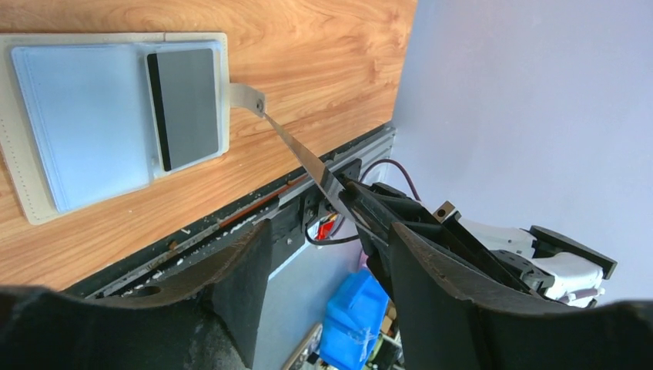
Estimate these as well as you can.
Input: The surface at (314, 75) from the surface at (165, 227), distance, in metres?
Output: Roughly 0.244 metres
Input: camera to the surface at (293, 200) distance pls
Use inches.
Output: Roughly 18.7 inches
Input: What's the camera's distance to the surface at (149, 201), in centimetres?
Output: Roughly 26.2 centimetres
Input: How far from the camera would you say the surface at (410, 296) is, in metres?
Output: Roughly 0.108 metres
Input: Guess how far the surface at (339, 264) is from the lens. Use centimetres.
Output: Roughly 77.8 centimetres
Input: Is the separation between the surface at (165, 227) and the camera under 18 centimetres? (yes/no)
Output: No
